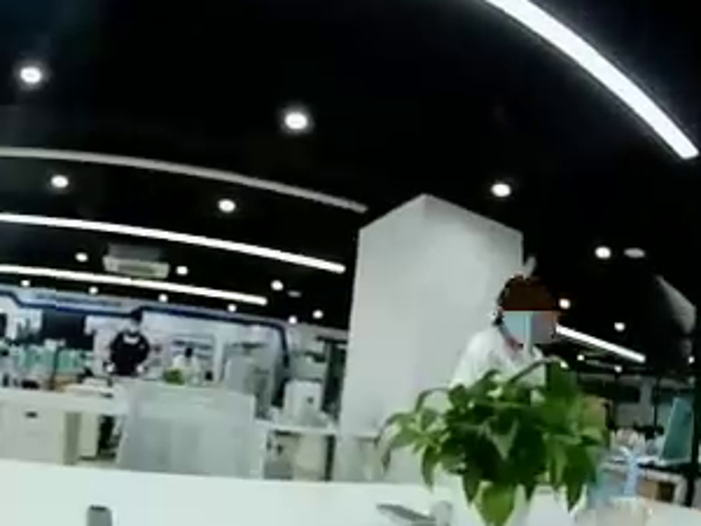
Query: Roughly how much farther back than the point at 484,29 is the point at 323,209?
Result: The point at 323,209 is 2.38 meters farther back.
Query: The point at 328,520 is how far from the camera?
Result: That's 0.81 meters.
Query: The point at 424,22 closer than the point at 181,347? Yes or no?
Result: Yes
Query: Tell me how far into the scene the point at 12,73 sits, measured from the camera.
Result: It's about 2.43 meters away.
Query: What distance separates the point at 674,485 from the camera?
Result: Close to 2.00 meters.
